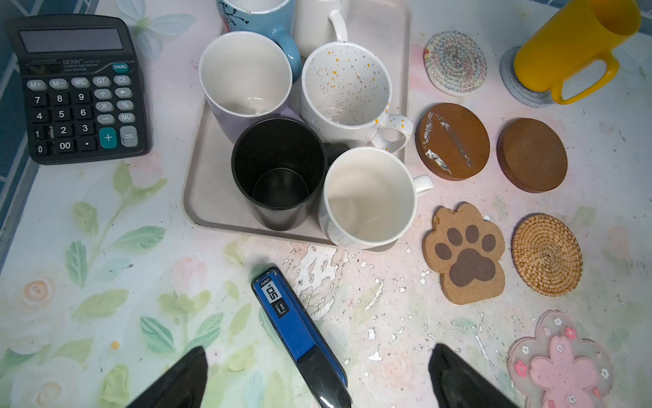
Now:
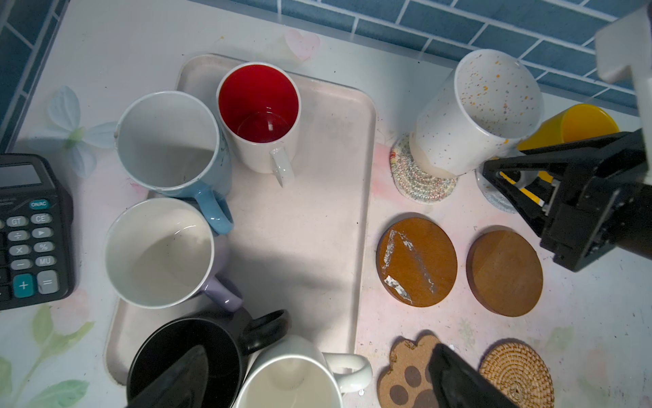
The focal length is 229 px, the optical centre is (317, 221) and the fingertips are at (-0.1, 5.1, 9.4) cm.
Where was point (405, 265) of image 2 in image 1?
[444, 142]
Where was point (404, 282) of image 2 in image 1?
[443, 155]
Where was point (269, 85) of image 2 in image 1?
out of view
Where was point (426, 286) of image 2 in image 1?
[463, 160]
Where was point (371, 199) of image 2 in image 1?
[409, 88]
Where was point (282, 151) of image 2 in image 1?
[339, 14]
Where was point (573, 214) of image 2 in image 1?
out of view
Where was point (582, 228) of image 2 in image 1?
out of view
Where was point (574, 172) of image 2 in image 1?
out of view
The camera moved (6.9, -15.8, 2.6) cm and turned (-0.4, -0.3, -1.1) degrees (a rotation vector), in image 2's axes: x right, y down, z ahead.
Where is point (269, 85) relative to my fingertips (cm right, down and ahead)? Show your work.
Match in image 1: out of view, so can't triangulate
Depth by eye ≈ 26.0 cm
Right of the camera ≈ -5.5 cm
Down from the camera ≈ -14.4 cm
Offset = (right, down, depth) − fingertips = (-5.5, -14.4, 26.0) − (-0.1, 5.1, 9.4) = (-5.4, -19.5, 16.6) cm
Is that point where the fingertips would close? no
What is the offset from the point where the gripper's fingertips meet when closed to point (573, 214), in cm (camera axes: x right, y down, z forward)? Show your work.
Match in image 1: out of view, so can't triangulate
Depth by eye ≈ 14.8 cm
Right of the camera = (x − centre x) × depth ÷ focal length = (573 − 317) × 14.8 ÷ 229 = 16.5 cm
Down from the camera = (y − centre y) × depth ÷ focal length = (214 − 221) × 14.8 ÷ 229 = -0.5 cm
Offset = (right, down, depth) − fingertips = (16.5, -0.5, 14.8) − (-0.1, 5.1, 9.4) = (16.6, -5.6, 5.4) cm
Is that point where the fingertips would close? no
